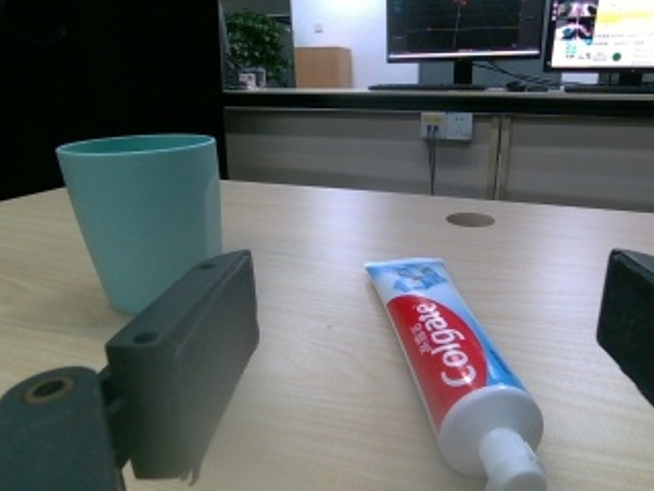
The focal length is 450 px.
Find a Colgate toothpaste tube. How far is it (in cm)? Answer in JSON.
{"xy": [479, 404], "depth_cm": 14.9}
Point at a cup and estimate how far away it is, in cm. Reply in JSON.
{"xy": [142, 179], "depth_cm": 23.6}
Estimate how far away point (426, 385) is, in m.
0.175
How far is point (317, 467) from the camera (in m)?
0.166
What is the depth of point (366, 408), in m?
0.196
